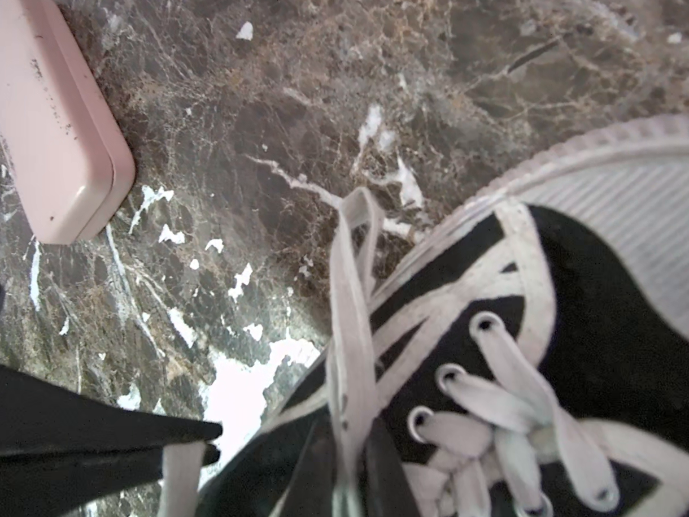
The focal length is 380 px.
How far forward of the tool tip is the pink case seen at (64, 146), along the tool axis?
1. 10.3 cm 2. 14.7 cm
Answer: 2. 14.7 cm
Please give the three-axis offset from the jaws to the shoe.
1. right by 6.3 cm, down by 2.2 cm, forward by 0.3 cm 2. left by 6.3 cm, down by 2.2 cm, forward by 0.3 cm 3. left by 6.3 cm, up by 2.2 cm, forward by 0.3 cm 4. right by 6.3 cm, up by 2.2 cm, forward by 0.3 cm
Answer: 4. right by 6.3 cm, up by 2.2 cm, forward by 0.3 cm
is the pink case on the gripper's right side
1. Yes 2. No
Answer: 2. No
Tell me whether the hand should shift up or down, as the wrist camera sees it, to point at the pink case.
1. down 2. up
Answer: 2. up
